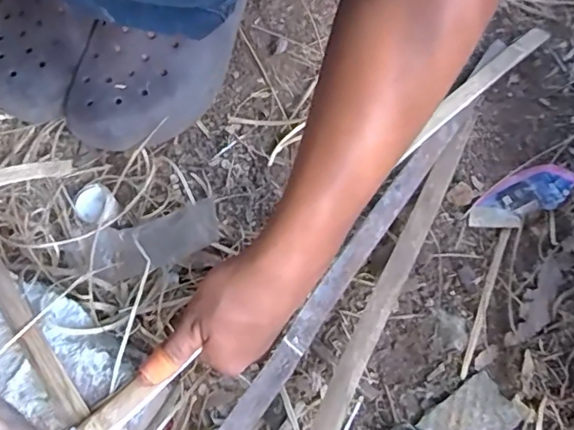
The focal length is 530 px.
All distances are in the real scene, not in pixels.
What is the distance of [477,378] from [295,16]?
1.242ft

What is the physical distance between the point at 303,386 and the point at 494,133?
27.9 centimetres

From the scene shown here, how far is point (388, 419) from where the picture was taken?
400 mm

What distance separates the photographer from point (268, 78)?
516mm

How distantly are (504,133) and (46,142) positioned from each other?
0.428 metres

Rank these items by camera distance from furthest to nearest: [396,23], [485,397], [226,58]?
[226,58]
[485,397]
[396,23]

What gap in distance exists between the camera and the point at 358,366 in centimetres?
36.8

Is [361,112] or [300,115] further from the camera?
[300,115]

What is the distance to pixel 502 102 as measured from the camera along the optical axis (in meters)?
0.490

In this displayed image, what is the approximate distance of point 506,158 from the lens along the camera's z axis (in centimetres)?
46.7

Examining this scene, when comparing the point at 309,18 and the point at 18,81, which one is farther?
the point at 309,18

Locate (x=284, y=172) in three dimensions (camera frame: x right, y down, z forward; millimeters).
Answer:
(-2, -39, 480)

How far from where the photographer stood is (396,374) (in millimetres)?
412

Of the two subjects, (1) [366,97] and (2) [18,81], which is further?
(2) [18,81]

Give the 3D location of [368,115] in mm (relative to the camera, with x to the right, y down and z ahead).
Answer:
(42, -51, 270)

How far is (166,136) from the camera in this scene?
49.0cm

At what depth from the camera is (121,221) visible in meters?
0.473

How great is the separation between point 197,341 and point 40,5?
13.27 inches

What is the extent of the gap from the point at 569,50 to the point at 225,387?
0.440m

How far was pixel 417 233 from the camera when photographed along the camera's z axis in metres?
0.417

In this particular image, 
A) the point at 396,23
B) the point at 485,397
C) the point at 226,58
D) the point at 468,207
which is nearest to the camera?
the point at 396,23

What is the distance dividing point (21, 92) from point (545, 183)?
1.518 feet

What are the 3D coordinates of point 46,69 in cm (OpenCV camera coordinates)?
(-21.5, -13.0, 47.0)
